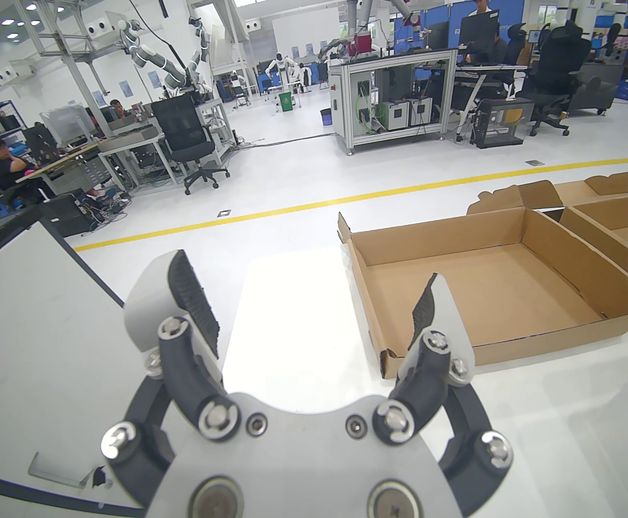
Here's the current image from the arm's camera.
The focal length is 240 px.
[request] which is deeper the spot at (x=502, y=382) or the spot at (x=458, y=126)
[reply] the spot at (x=458, y=126)
[request] which is deeper the spot at (x=314, y=66) or the spot at (x=89, y=62)
[reply] the spot at (x=314, y=66)
[request] which is deeper the spot at (x=156, y=29) or the spot at (x=359, y=59)
[reply] the spot at (x=156, y=29)
[request] What's the 3D distance the spot at (x=64, y=135) to the spot at (x=502, y=382)? Roughly is fine.
[reply] 4.8 metres
[request] Could you estimate how far the spot at (x=64, y=135) is from the camera? Roughly is fine.
[reply] 2.9 metres
[request] Calculate the distance from the spot at (x=314, y=66) to the spot at (x=359, y=59). Roughly is fine.
[reply] 3.9 metres
[request] Can you measure the spot at (x=458, y=126) to the spot at (x=156, y=29)? Roughly is fine.
[reply] 4.6 metres
